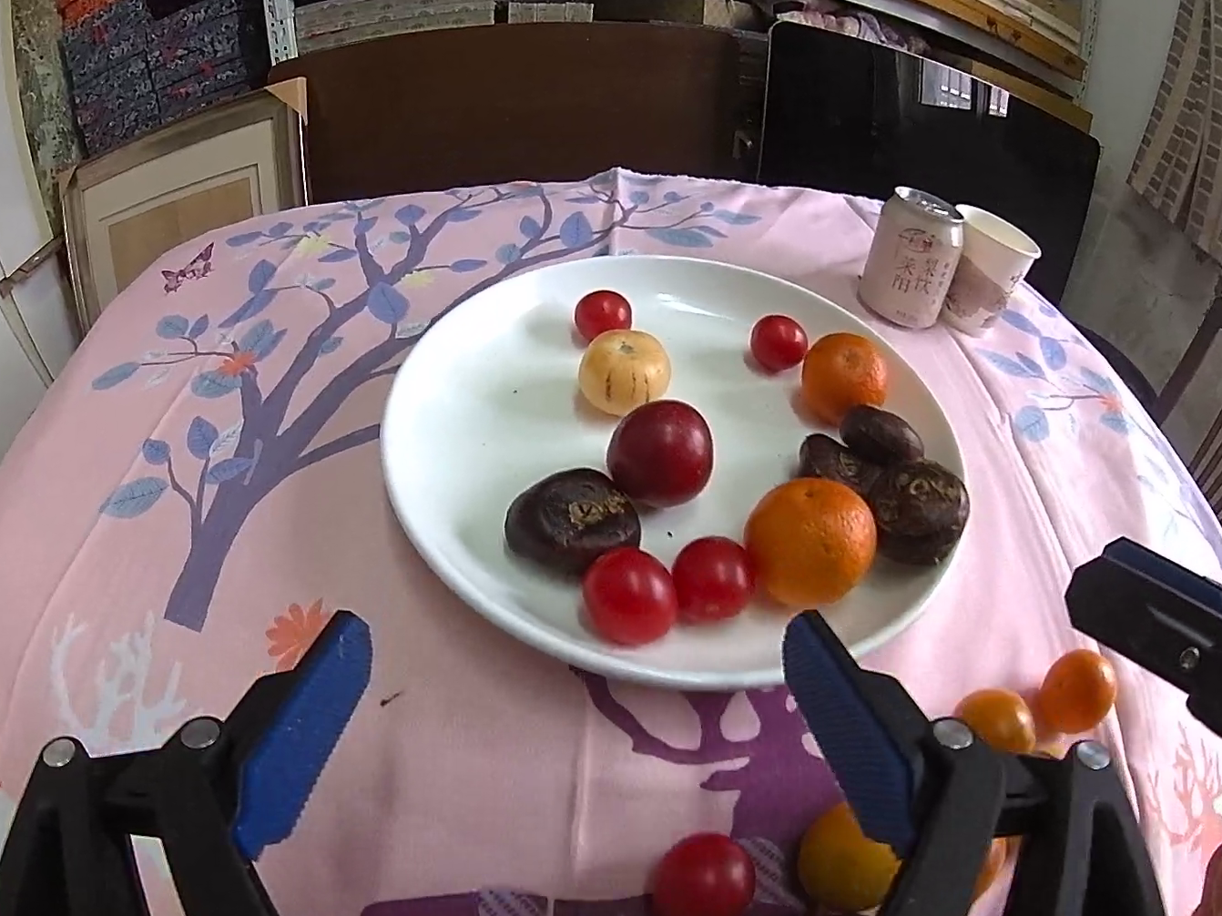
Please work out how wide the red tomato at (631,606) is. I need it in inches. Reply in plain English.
My estimate is 1.1 inches.
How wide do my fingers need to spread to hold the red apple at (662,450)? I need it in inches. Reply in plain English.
The red apple at (662,450): about 1.5 inches.
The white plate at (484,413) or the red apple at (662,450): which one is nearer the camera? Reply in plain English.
It's the red apple.
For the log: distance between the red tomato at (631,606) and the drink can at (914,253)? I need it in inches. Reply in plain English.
About 12.1 inches.
